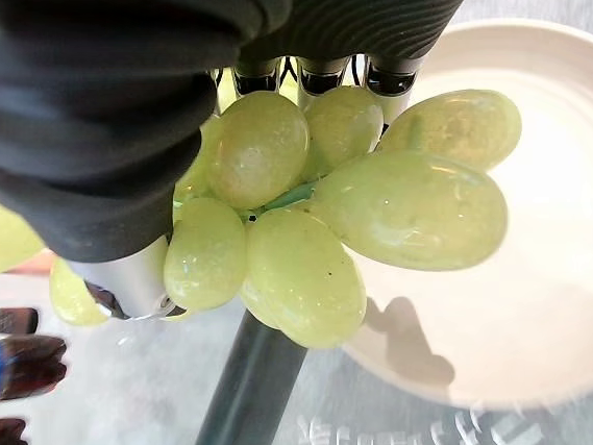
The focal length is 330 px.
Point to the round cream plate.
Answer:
(549, 276)

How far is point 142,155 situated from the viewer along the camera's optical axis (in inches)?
2.18

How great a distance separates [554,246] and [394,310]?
8.9 cm

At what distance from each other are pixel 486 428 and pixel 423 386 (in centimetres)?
3.9

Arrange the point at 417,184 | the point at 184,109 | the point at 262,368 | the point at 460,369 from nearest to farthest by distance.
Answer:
the point at 184,109 < the point at 417,184 < the point at 460,369 < the point at 262,368

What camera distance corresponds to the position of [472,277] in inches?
7.43

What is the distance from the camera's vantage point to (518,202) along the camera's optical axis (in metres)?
0.188

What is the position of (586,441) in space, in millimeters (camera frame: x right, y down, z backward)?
(147, 111, -165)

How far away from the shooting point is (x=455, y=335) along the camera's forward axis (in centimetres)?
18.5

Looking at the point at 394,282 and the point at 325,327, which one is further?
the point at 394,282

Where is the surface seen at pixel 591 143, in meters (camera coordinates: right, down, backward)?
(0.153, -0.041, -0.177)

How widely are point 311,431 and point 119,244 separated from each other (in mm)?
223

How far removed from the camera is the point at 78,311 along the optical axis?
9.8 cm

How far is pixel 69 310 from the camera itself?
10.0 centimetres

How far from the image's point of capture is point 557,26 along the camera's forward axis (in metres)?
0.189

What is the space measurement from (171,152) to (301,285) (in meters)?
0.047

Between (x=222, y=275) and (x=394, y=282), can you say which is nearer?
(x=222, y=275)

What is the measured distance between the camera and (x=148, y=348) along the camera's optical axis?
1.091 feet
